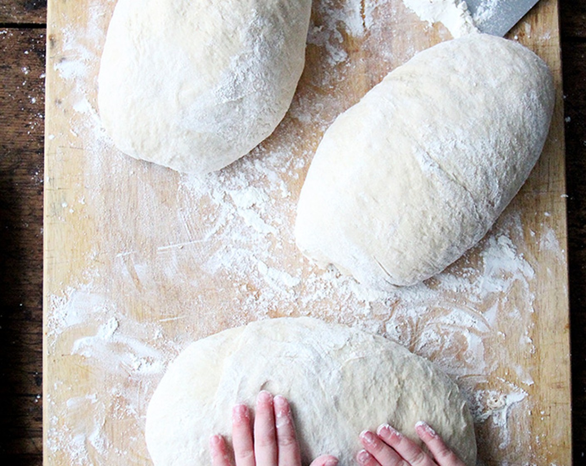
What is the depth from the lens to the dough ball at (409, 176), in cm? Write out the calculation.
Edge pixels: (514, 41), (340, 268)
Physical size across the line of sight ≈ 19.0 cm
Size in the image = √((514 − 340)² + (268 − 41)²) = 286 px
Focal length ≈ 870 px
Depth = focal length × physical size ÷ size in the image = 870 × 19.0 ÷ 286 = 57.8 cm
